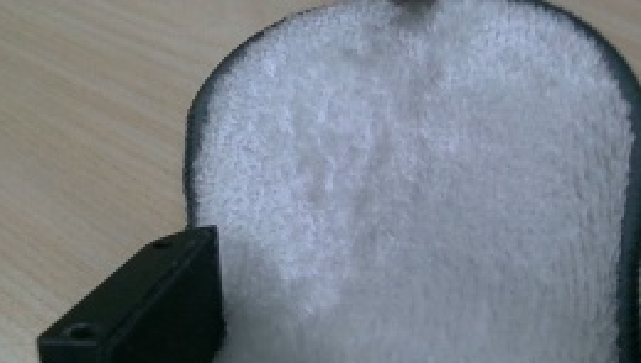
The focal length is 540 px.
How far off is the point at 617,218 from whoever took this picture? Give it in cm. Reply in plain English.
About 8.8 centimeters.
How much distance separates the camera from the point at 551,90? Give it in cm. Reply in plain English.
Its depth is about 10.0 centimeters.
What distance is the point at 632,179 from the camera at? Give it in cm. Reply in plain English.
It's about 9.1 centimeters away.
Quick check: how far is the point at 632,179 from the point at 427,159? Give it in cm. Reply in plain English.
Best guess: 3.7 centimeters.
